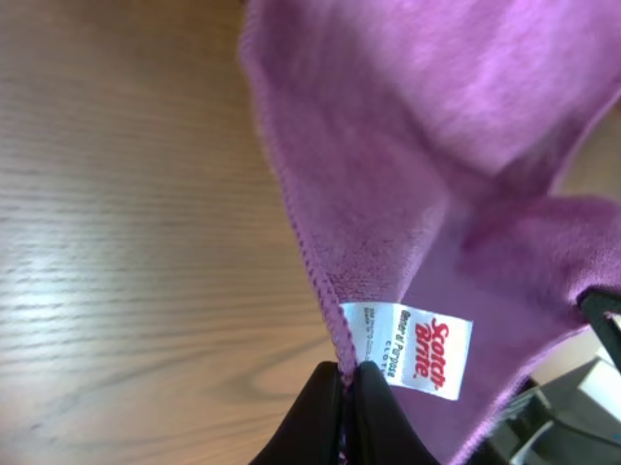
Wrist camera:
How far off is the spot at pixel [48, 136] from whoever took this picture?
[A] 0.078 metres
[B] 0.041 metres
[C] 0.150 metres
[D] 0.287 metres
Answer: [C] 0.150 metres
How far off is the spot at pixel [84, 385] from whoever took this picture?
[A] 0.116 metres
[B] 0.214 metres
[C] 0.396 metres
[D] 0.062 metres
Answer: [B] 0.214 metres
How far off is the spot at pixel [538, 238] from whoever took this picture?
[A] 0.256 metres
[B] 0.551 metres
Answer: [A] 0.256 metres
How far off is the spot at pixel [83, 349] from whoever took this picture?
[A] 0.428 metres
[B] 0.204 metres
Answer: [B] 0.204 metres
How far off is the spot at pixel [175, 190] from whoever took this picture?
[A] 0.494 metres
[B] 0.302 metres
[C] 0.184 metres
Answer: [C] 0.184 metres
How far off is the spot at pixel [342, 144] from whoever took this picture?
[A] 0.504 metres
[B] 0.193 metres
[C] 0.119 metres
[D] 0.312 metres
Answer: [B] 0.193 metres
